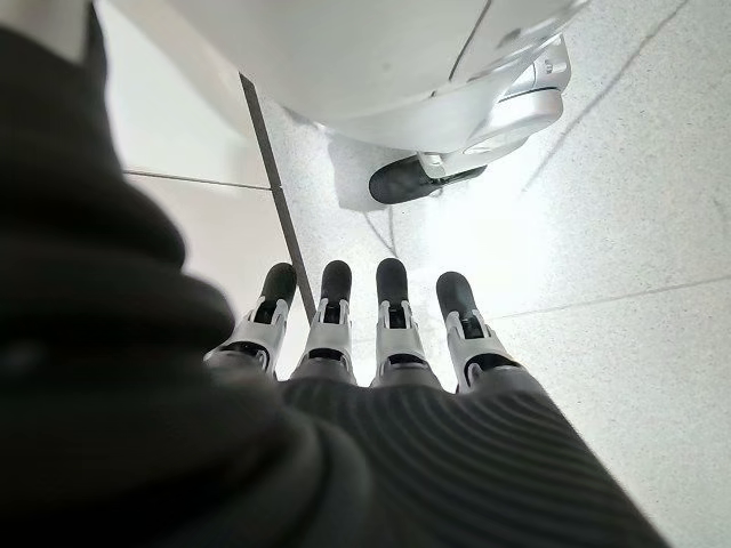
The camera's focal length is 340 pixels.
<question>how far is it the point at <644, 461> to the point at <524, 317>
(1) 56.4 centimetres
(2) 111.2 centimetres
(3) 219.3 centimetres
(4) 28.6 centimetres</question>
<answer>(4)</answer>
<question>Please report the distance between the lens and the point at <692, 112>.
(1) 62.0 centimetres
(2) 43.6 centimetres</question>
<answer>(2)</answer>
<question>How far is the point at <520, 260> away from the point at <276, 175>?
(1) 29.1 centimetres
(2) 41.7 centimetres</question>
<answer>(2)</answer>
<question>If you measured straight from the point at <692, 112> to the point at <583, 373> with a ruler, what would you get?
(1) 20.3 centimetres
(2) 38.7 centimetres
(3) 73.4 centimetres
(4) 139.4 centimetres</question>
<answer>(2)</answer>
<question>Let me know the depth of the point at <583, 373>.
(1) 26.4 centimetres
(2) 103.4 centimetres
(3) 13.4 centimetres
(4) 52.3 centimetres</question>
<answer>(4)</answer>
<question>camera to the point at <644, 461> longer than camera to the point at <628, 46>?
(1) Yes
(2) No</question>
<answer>(1)</answer>
